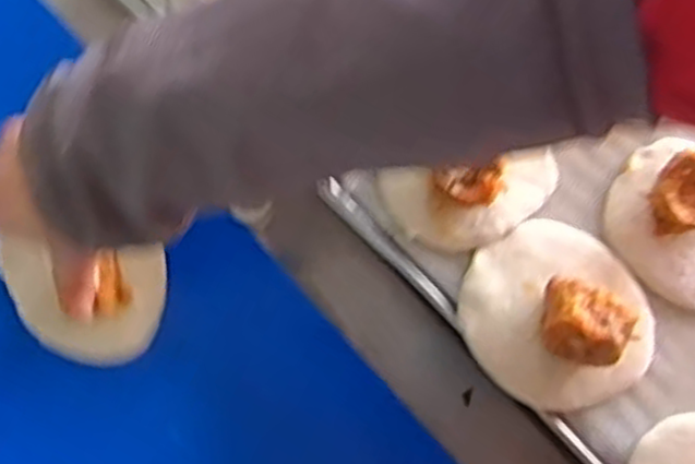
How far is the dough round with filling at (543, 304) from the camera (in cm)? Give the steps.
Opposite edges: (457, 320), (655, 321)
Real span ≈ 10.2 cm
Span in pixels = √((655 − 457)² + (321 − 320)²) = 198 px
Focal length ≈ 800 px
Depth = focal length × real span ÷ span in pixels = 800 × 10.2 ÷ 198 = 41.2 cm
